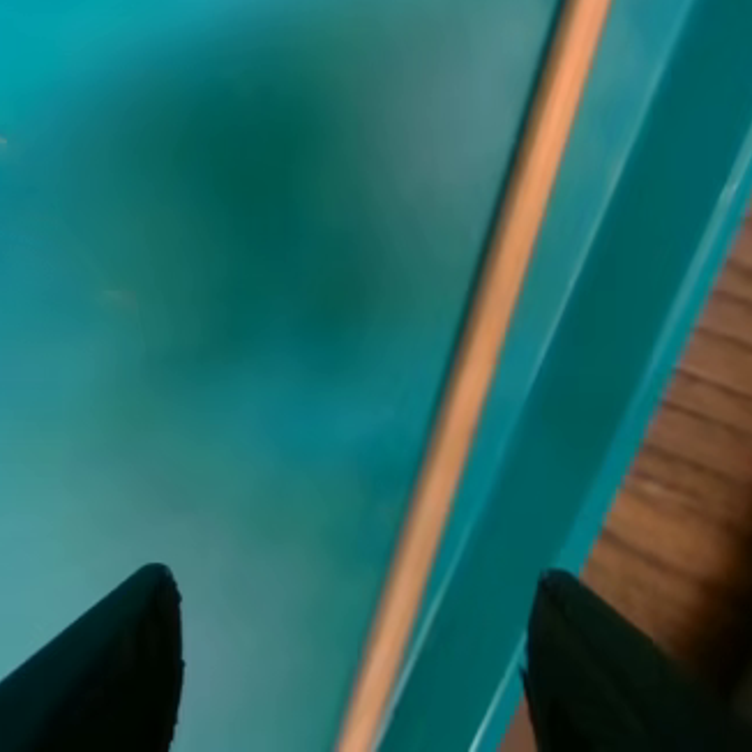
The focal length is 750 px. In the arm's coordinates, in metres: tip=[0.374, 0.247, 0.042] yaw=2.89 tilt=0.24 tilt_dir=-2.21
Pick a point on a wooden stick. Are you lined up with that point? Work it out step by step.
Wooden stick: at (416, 557)
Spot straight below the gripper: (329, 470)
Gap right in the image ~ 0.017 m
Gap up in the image ~ -0.017 m
Image right, in the arm's axes = (cos(yaw), sin(yaw)) = (cos(2.89), sin(2.89)) = (-0.969, 0.249)
Image up, in the arm's axes = (-sin(yaw), cos(yaw)) = (-0.249, -0.969)
Move = gap right * image right + gap up * image up = 0.017 * (-0.969, 0.249) + (-0.017) * (-0.249, -0.969) = (-0.012, 0.021) m
Goal = tip + move = (0.374, 0.247) + (-0.012, 0.021) = (0.362, 0.268) m
Distance to move = sqrt((-0.012)**2 + 0.021**2) = 0.024 m
Lined up (within 0.02 m)? 0.024 >= 0.02, so no
